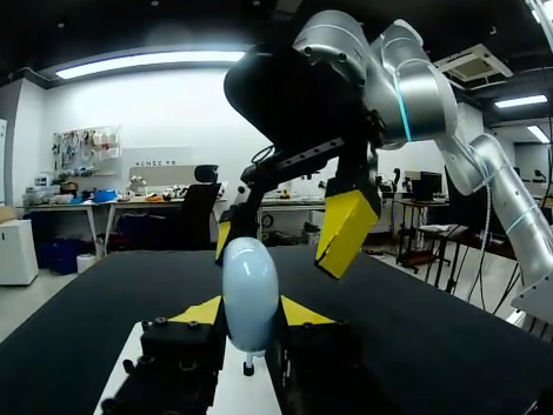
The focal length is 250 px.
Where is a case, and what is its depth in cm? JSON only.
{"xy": [251, 289], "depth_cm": 9.9}
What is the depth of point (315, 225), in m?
3.19
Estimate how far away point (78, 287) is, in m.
0.37
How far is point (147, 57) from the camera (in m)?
2.36
